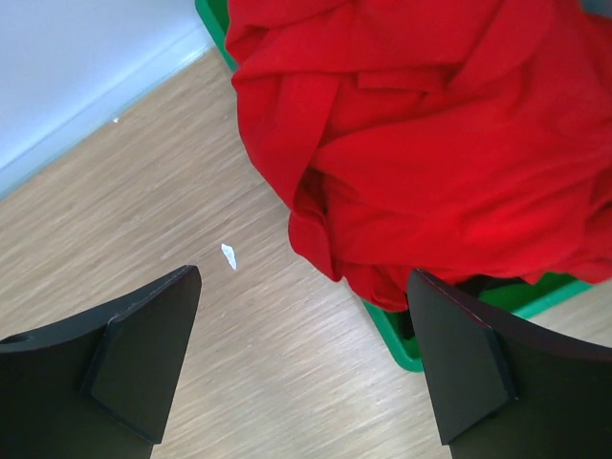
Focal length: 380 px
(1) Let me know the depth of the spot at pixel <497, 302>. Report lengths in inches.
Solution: Maybe 11.8 in.
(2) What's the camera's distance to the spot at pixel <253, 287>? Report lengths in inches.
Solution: Estimated at 14.8 in.
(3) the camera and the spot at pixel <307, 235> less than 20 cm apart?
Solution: no
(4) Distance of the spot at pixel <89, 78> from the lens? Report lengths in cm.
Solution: Maybe 36.7 cm.
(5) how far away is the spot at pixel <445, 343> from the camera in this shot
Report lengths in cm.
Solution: Its depth is about 10.7 cm.
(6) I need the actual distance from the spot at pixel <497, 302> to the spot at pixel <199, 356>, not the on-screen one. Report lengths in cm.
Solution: About 28.8 cm apart.
